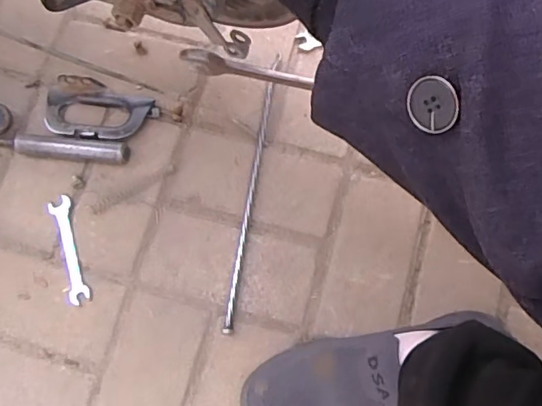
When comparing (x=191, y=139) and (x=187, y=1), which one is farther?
(x=191, y=139)

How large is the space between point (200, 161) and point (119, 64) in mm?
174

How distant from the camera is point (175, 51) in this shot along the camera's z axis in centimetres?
65.9

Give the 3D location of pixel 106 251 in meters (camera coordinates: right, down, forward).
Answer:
(-0.193, 0.056, 0.612)

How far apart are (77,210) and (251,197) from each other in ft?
0.687

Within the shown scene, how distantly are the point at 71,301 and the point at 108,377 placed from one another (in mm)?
96

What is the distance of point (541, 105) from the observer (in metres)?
0.159

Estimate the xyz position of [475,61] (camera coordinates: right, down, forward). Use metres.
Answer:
(0.065, -0.045, 0.165)

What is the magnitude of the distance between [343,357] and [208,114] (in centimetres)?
33.0

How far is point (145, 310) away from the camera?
59.4cm

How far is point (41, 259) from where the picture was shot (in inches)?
24.30

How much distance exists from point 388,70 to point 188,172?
0.460m

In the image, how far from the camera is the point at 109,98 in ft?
2.143

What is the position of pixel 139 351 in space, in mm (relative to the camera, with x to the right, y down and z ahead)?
(-148, 167, 586)

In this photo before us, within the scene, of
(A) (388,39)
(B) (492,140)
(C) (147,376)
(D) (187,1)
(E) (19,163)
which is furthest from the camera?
(E) (19,163)

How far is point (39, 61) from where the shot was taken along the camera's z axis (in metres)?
0.675

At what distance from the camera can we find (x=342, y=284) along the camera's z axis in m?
0.591

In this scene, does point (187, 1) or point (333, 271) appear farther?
point (333, 271)

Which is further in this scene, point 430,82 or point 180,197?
point 180,197

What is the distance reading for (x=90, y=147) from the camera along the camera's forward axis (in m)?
0.620

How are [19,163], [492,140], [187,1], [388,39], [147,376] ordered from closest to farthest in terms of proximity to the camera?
[492,140] → [388,39] → [187,1] → [147,376] → [19,163]

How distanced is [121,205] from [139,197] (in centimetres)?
2.3

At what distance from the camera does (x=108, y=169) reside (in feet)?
2.082
